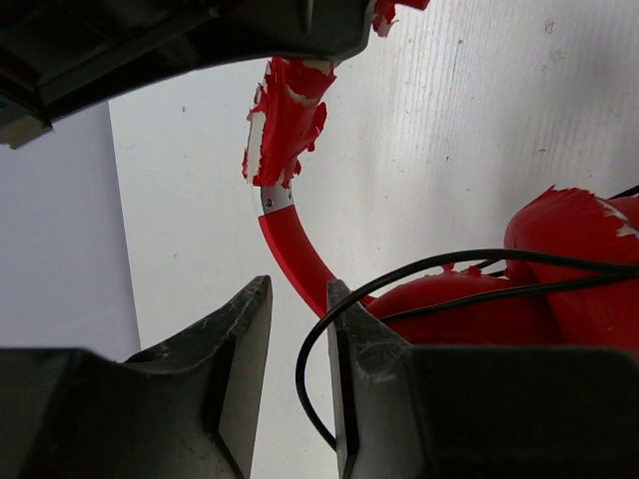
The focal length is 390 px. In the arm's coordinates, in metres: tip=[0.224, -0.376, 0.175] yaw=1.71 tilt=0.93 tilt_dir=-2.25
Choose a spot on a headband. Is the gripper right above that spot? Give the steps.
Headband: pixel (290, 249)
Going straight down, the gripper lands at: (465, 223)
Gap right in the picture ~ -0.026 m
Gap up in the picture ~ 0.005 m, after correcting for the viewing angle (in raw pixels, the point is below the landing spot)
Picture right, in the arm's axes = (cos(yaw), sin(yaw)) = (cos(1.71), sin(1.71)) = (-0.139, 0.990)
Picture up, in the arm's axes = (-sin(yaw), cos(yaw)) = (-0.990, -0.139)
Move = gap right * picture right + gap up * picture up = -0.026 * (-0.139, 0.990) + 0.005 * (-0.990, -0.139) = (-0.001, -0.026) m
Target = tip + move = (0.224, -0.376) + (-0.001, -0.026) = (0.223, -0.402) m
Length of the move = sqrt((-0.001)**2 + (-0.026)**2) = 0.026 m
Lined up (within 0.02 m)? 0.026 >= 0.02, so no
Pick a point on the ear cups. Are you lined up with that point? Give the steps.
Ear cups: pixel (469, 308)
Going straight down, the gripper lands at: (465, 223)
Gap right in the picture ~ 0.057 m
Gap up in the picture ~ 0.001 m
Picture right, in the arm's axes = (cos(yaw), sin(yaw)) = (cos(1.71), sin(1.71)) = (-0.139, 0.990)
Picture up, in the arm's axes = (-sin(yaw), cos(yaw)) = (-0.990, -0.139)
Move = gap right * picture right + gap up * picture up = 0.057 * (-0.139, 0.990) + 0.001 * (-0.990, -0.139) = (-0.009, 0.056) m
Target = tip + move = (0.224, -0.376) + (-0.009, 0.056) = (0.215, -0.320) m
Length of the move = sqrt((-0.009)**2 + 0.056**2) = 0.057 m
Lined up (within 0.02 m)? 0.057 >= 0.02, so no
